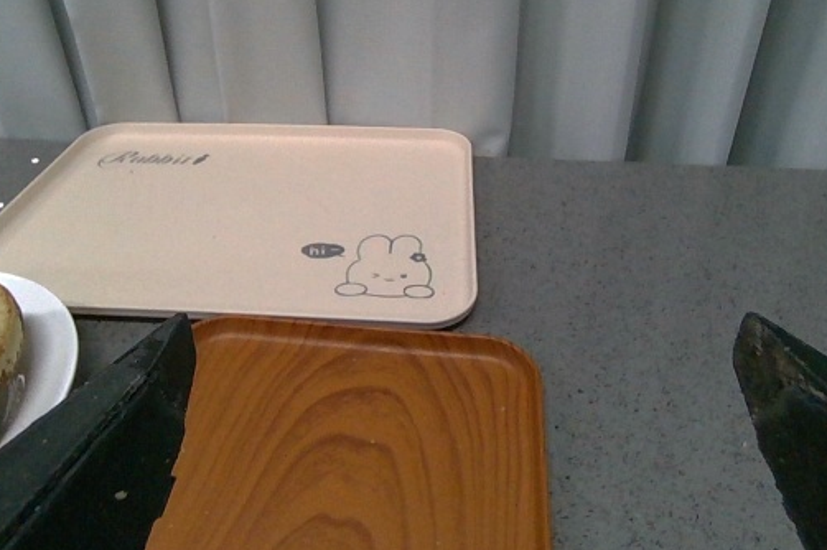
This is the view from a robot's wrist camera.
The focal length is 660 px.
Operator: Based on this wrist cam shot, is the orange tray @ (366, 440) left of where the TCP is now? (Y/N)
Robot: Y
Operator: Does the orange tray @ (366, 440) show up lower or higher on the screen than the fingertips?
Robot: lower
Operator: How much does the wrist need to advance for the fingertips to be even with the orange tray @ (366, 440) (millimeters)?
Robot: 158
